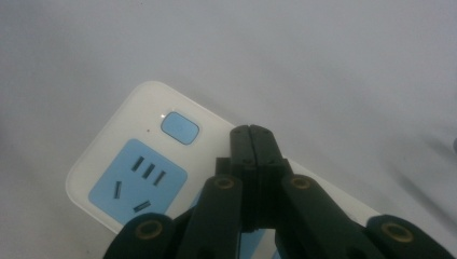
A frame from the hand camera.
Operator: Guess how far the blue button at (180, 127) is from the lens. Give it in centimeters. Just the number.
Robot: 11.5
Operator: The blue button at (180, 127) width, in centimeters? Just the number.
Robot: 1.1
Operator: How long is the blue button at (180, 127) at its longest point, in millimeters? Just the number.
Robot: 18
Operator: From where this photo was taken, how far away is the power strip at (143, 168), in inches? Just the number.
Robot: 4.3
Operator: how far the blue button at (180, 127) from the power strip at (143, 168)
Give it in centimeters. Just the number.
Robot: 2.6
